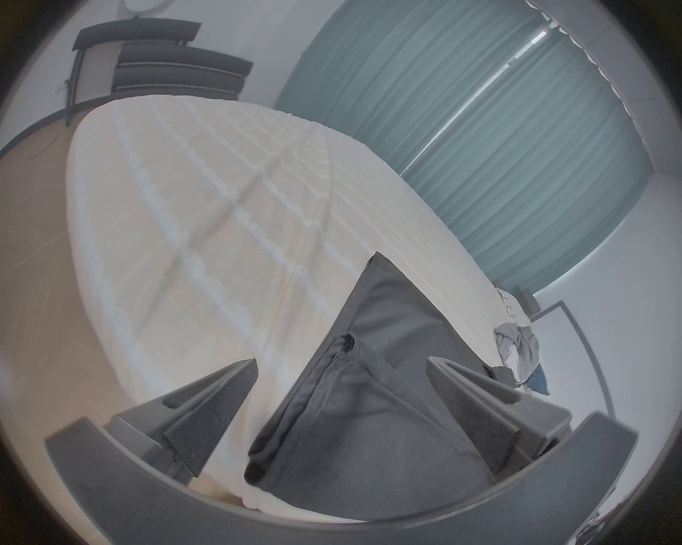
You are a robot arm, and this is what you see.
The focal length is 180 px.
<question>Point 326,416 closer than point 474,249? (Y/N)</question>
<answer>Y</answer>
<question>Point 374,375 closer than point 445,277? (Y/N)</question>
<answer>Y</answer>
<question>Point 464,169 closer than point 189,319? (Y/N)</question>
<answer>N</answer>
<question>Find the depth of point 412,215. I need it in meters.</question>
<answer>0.634</answer>
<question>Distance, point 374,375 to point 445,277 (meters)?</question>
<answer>0.410</answer>
